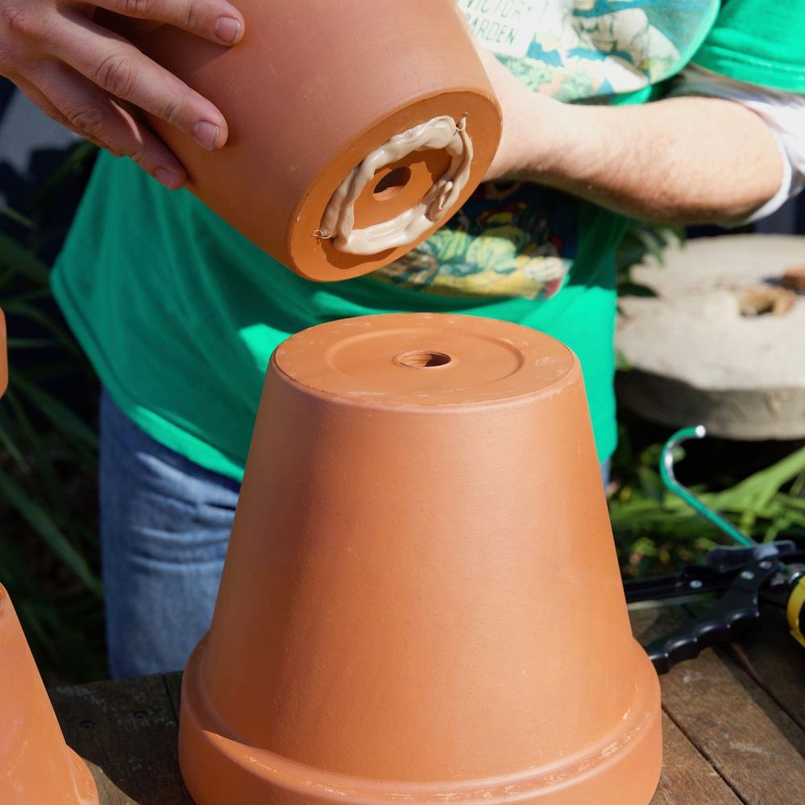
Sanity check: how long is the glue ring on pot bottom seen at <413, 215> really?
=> 8.0 centimeters
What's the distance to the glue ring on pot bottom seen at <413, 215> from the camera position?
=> 76.6 centimeters
